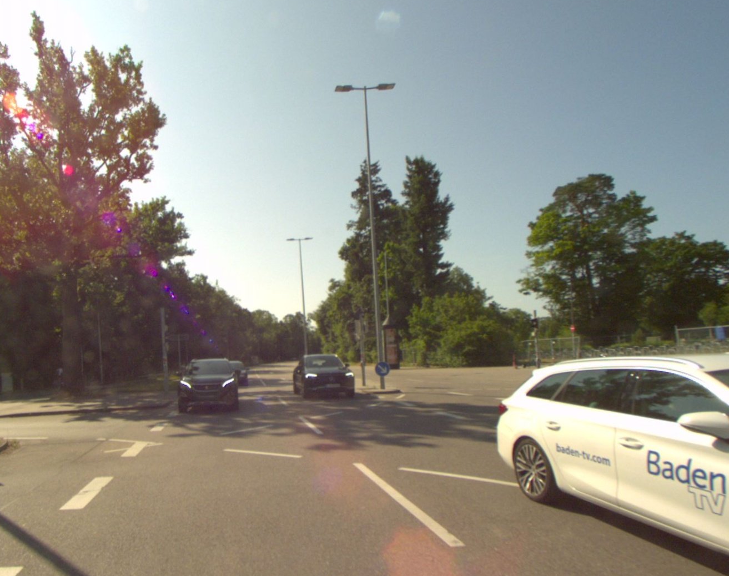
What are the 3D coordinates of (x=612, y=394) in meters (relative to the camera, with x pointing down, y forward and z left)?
(0.92, 4.83, -1.97)

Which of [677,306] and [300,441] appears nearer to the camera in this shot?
[300,441]

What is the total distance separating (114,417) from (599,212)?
2811 inches

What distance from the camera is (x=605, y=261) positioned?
70.5 m

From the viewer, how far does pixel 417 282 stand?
64.0 meters

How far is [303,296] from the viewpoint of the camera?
1810 inches

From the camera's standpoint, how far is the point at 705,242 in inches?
3649

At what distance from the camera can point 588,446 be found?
4.61 meters

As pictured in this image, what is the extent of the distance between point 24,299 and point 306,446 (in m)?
32.1

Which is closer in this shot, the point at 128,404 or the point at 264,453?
the point at 264,453

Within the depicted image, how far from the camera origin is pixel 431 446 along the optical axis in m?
9.21

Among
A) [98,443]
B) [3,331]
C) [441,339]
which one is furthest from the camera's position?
[441,339]

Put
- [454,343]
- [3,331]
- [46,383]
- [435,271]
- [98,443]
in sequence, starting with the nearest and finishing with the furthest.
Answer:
[98,443], [3,331], [46,383], [454,343], [435,271]

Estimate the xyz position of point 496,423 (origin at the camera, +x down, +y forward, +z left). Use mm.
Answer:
(1512, 6014, -1372)

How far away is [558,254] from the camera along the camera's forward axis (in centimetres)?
6763

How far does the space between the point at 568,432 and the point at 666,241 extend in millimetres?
100107

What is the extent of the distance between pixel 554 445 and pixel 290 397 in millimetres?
15535

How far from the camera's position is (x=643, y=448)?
4.20 metres

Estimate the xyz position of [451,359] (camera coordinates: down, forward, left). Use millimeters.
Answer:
(6496, 48038, -7034)

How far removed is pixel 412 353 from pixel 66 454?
51.8 meters

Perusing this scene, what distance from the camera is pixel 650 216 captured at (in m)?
72.1

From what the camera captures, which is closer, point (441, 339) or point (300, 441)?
point (300, 441)

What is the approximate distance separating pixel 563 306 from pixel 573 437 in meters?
72.2
